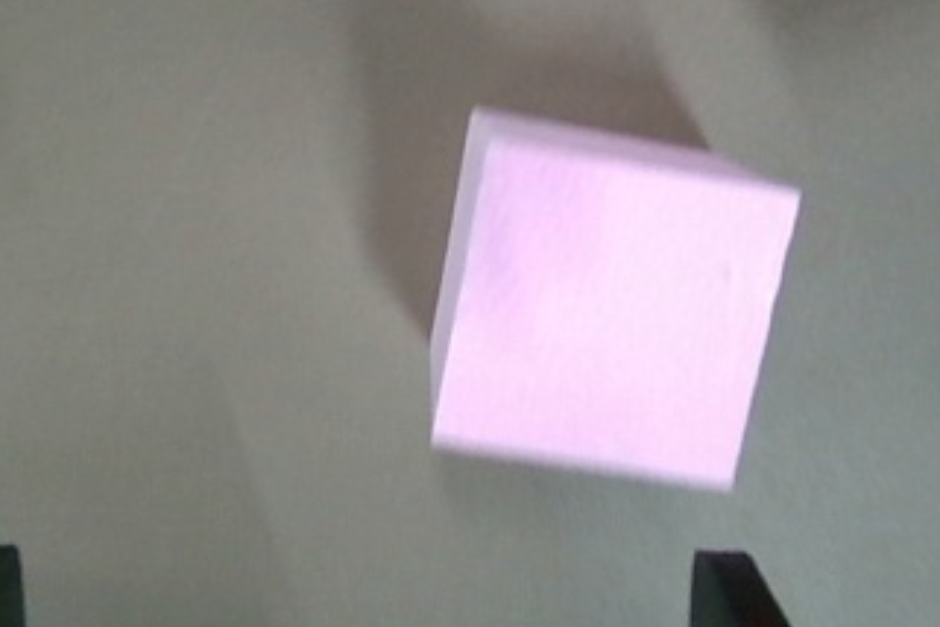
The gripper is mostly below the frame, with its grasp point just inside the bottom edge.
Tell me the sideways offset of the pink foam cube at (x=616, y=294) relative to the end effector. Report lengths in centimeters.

right 4.6 centimeters

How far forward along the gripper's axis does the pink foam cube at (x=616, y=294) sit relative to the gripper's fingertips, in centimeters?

about 5.3 centimeters

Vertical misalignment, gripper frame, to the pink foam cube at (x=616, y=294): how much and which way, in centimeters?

up 3.7 centimeters

